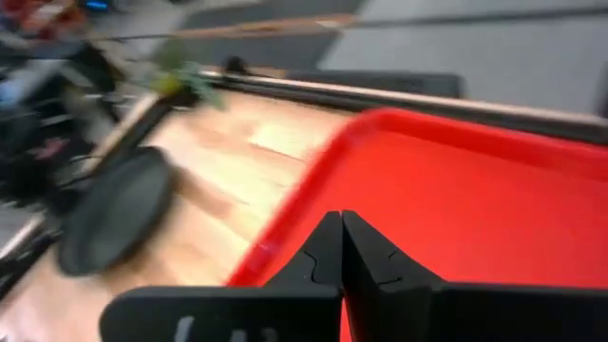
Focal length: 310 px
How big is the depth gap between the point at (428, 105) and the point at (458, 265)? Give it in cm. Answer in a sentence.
The point at (428, 105) sits deeper in the scene than the point at (458, 265), by 10.1cm.
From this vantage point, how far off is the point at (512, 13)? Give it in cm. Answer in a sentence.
The point at (512, 13) has a depth from the camera of 156.1cm.
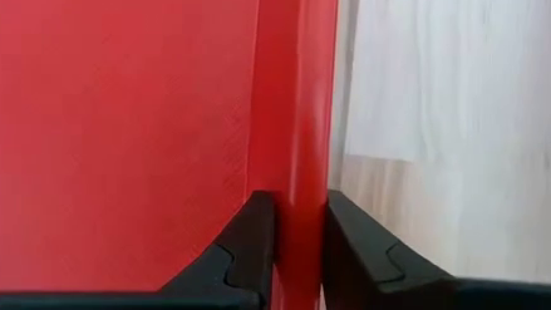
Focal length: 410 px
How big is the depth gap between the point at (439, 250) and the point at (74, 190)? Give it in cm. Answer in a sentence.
The point at (439, 250) sits deeper in the scene than the point at (74, 190), by 2.3cm.
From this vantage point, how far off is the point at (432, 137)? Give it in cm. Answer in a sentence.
The point at (432, 137) has a depth from the camera of 14.9cm.
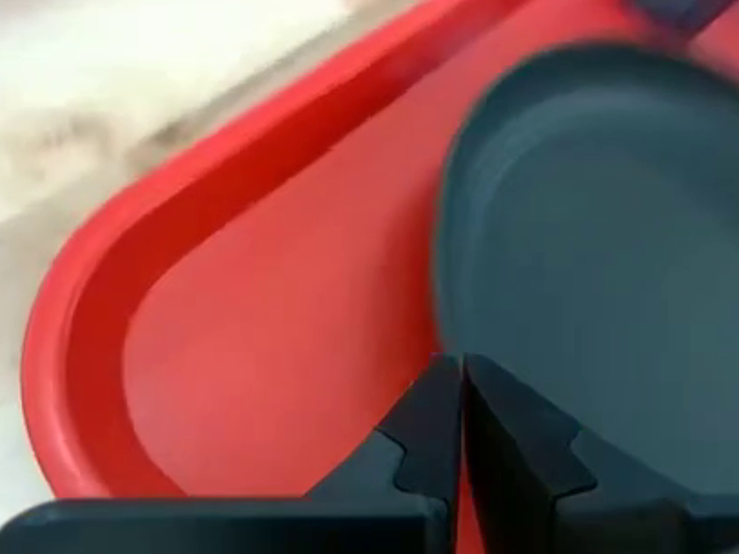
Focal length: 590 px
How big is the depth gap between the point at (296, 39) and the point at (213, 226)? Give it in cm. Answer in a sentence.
The point at (296, 39) sits deeper in the scene than the point at (213, 226), by 4.9cm.
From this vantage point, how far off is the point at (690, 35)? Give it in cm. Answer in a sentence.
The point at (690, 35) has a depth from the camera of 32.3cm.
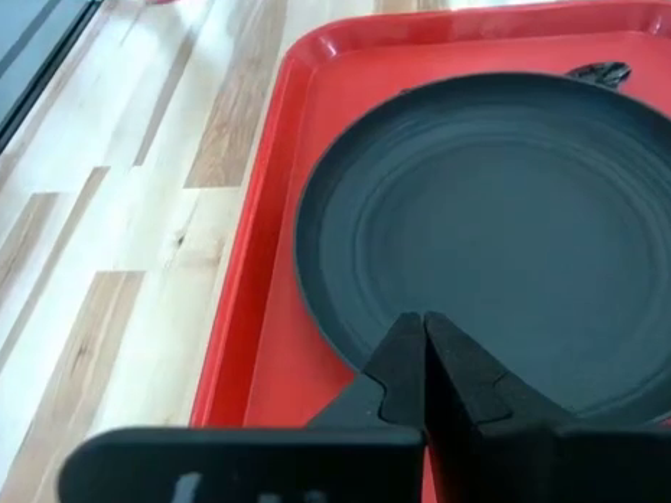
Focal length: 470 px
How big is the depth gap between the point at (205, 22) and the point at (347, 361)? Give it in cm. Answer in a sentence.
The point at (205, 22) sits deeper in the scene than the point at (347, 361), by 26.7cm.
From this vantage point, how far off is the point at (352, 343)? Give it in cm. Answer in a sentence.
The point at (352, 343) has a depth from the camera of 25.0cm.
